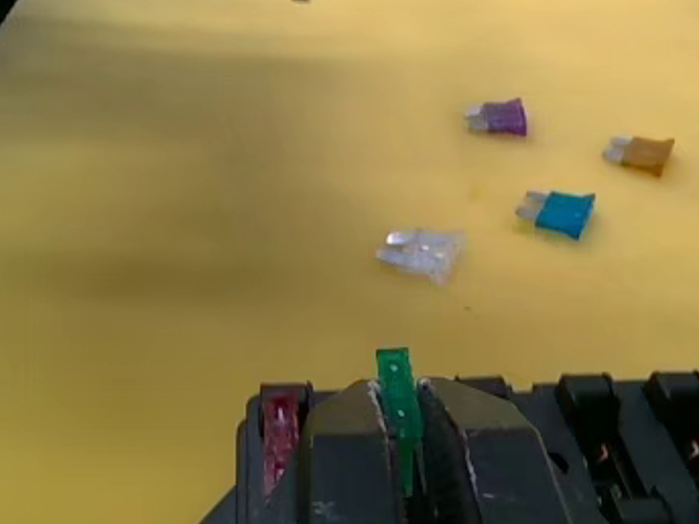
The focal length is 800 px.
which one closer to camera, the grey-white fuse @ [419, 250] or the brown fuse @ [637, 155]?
the grey-white fuse

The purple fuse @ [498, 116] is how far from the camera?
roughly 10.4 inches

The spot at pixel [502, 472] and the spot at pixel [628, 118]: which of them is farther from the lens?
the spot at pixel [628, 118]

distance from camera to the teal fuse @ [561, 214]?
roughly 8.6 inches

